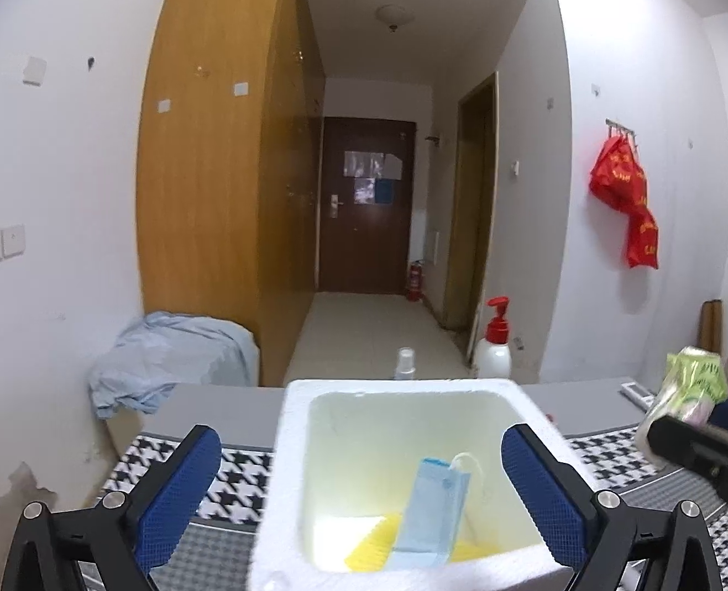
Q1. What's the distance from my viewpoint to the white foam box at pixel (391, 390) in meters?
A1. 0.24 m

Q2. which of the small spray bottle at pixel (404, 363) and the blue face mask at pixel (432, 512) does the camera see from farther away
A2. the small spray bottle

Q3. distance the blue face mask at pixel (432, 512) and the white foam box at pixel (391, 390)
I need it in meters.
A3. 0.10 m

